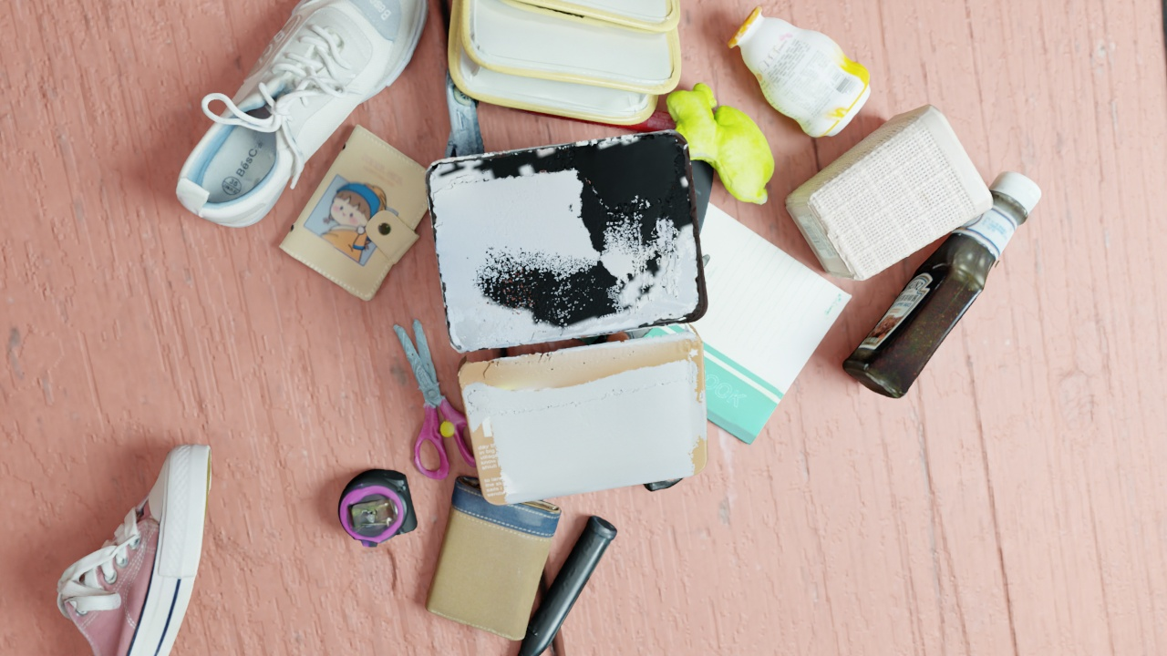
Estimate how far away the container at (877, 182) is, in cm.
63.7
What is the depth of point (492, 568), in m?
0.661
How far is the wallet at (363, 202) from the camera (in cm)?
65.2
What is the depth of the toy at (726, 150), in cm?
64.0
